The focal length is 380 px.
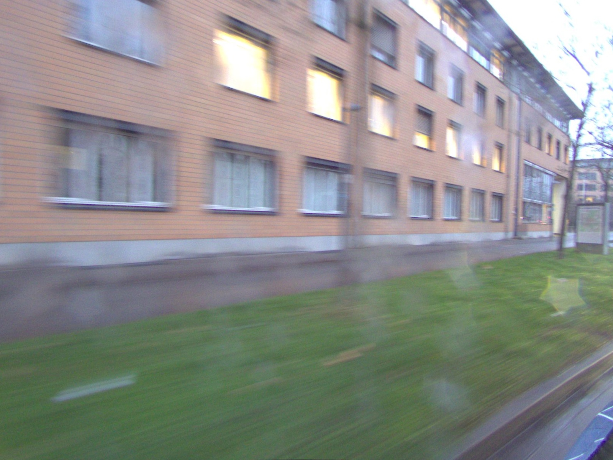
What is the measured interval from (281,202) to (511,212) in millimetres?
23408

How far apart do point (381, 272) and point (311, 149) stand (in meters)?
6.07

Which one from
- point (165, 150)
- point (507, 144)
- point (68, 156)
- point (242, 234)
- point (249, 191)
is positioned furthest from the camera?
point (507, 144)

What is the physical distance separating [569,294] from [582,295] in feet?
1.46

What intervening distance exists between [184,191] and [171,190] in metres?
0.32

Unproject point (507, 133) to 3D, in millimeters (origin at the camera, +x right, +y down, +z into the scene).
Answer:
(14892, -6845, 28190)

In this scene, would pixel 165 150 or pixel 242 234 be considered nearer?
pixel 165 150

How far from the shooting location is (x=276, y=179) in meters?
12.9

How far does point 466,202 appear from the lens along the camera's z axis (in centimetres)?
2341

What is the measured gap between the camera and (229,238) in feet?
37.1

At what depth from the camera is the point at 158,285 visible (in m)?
6.79

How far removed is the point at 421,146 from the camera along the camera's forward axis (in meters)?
19.2

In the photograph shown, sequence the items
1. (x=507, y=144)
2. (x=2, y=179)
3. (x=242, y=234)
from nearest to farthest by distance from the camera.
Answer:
(x=2, y=179) < (x=242, y=234) < (x=507, y=144)

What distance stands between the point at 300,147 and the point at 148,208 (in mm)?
5656

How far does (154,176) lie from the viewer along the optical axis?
10.9m

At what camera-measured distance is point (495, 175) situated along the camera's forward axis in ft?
87.8

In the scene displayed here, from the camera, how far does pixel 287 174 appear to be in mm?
12866

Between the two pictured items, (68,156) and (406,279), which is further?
(68,156)

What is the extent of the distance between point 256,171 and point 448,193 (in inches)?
579

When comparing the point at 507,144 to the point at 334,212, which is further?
the point at 507,144

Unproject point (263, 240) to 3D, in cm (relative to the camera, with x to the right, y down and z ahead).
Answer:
(-137, 31, 1225)

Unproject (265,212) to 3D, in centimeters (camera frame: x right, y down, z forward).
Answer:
(-136, -57, 1263)

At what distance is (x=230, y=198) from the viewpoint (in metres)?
12.0
